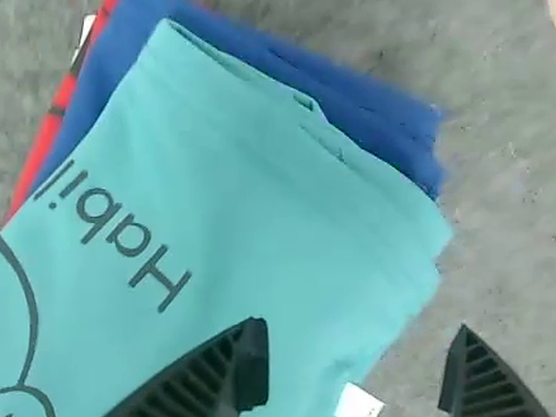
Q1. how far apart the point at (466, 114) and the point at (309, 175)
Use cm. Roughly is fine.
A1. ~14 cm

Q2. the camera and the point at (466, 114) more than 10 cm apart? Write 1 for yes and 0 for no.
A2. 1

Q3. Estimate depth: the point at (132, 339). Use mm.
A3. ~196 mm

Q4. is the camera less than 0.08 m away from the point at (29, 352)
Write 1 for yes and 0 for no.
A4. 0

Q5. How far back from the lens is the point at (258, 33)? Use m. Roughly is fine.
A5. ~0.22 m

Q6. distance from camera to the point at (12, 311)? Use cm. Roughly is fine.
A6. ~19 cm

